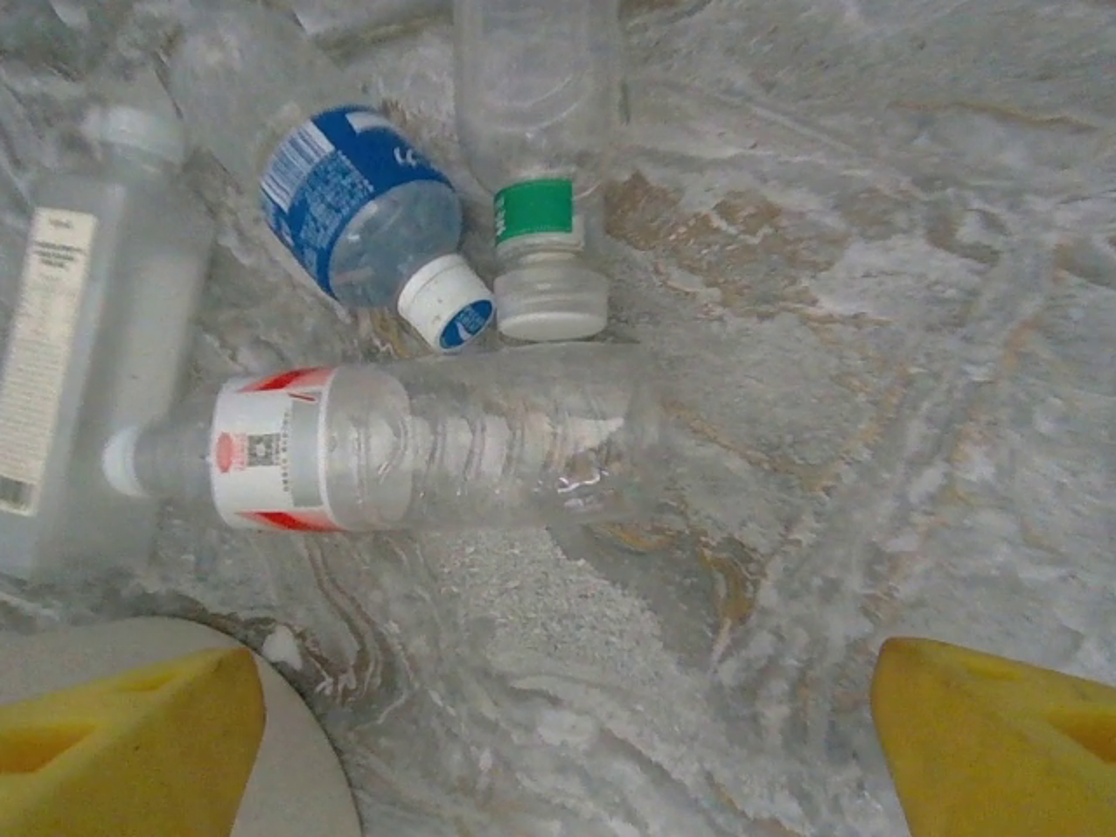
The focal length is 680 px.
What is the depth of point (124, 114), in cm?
29.4
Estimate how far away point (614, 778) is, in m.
0.26
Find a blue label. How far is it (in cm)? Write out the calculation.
Position in the image: (342, 157)
Edges: (283, 241), (398, 131)
Span in the image = √((398 − 283)² + (241 − 131)²) = 159 px
Actual span ≈ 5.8 cm
Distance from the camera = focal length × actual span ÷ span in the image = 680 × 5.8 ÷ 159 = 24.8 cm
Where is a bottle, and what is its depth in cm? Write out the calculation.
Position in the image: (354, 201)
Edges: (276, 234), (389, 123)
Span in the image = √((389 − 276)² + (234 − 123)²) = 158 px
Actual span ≈ 5.9 cm
Distance from the camera = focal length × actual span ÷ span in the image = 680 × 5.9 ÷ 158 = 25.4 cm
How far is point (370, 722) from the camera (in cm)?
28.8
